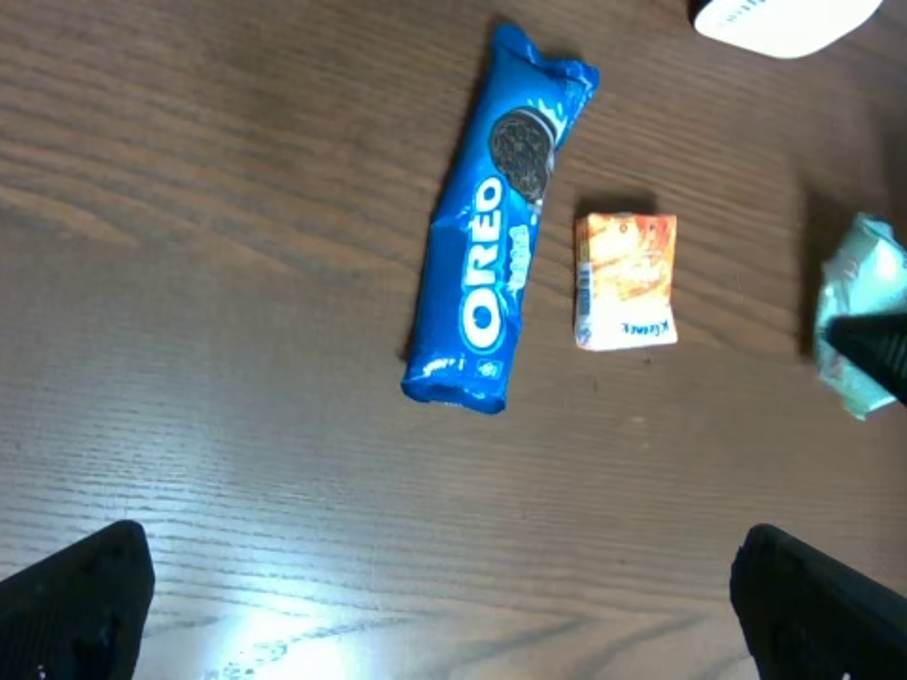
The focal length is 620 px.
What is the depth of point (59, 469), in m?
0.290
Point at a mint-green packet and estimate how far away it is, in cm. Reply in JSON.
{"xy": [877, 284], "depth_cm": 36.7}
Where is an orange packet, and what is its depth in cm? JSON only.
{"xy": [626, 242], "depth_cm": 33.1}
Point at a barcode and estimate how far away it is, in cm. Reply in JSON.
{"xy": [582, 267], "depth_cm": 33.8}
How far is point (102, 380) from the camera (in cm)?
29.2
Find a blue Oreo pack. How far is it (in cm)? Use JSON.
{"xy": [537, 93], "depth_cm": 31.0}
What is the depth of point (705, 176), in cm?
37.7
